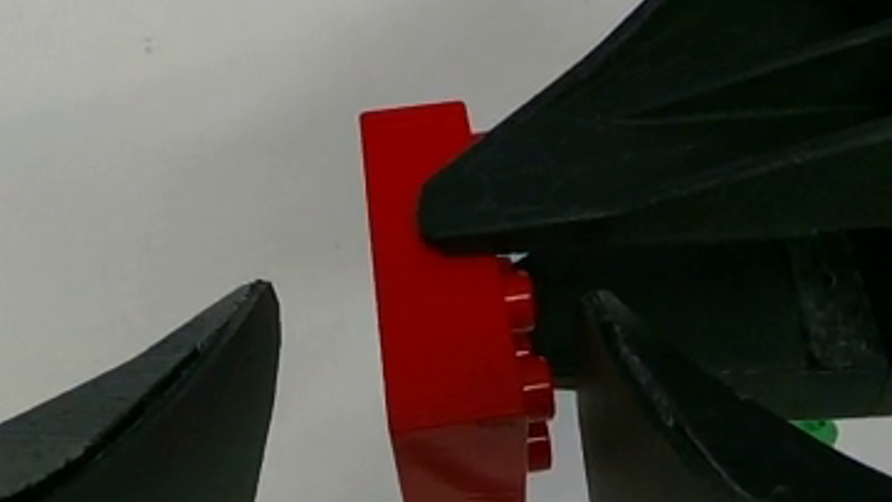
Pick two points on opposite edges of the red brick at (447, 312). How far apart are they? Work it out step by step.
Physical span ≈ 2.3 cm
Endpoints: (379, 319), (532, 304)
Span in the image = sqrt((532 - 379)^2 + (319 - 304)^2) = 154 px
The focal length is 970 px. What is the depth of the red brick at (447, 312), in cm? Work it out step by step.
Distance from the camera = focal length * physical span / span in the image = 970 * 2.3 / 154 = 14.5 cm
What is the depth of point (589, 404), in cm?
13.8
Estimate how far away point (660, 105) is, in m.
0.153
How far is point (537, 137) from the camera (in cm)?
15.3
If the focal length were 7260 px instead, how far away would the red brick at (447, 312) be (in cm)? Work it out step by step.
Distance from the camera = focal length * physical span / span in the image = 7260 * 2.3 / 154 = 108.4 cm
